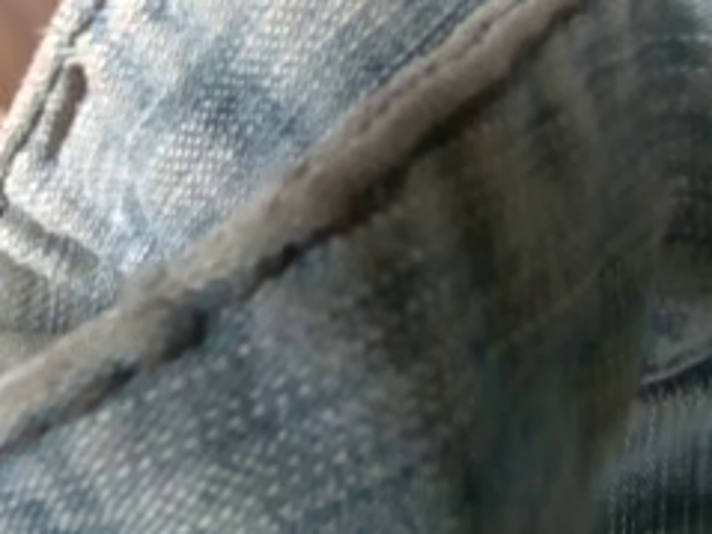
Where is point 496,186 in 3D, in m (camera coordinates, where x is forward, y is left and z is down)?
(0.082, -0.012, -0.007)

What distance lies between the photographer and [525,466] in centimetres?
8.8

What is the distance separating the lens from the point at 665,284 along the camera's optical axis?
0.323 ft

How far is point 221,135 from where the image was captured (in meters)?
0.087

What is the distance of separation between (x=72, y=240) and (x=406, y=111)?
34mm

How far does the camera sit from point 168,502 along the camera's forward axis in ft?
0.261

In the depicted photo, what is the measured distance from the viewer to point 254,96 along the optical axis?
86 millimetres

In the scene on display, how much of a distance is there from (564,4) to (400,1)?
0.55 inches

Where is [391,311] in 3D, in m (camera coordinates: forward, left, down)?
(0.080, -0.003, 0.004)

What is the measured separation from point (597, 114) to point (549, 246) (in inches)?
0.49

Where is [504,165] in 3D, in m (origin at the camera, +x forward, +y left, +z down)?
(0.082, -0.013, -0.009)

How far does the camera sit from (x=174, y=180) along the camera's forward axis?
89mm

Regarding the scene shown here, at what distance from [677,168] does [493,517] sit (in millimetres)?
37

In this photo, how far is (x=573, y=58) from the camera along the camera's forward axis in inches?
3.20

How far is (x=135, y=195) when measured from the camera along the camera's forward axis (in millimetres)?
90

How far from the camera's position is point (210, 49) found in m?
0.086
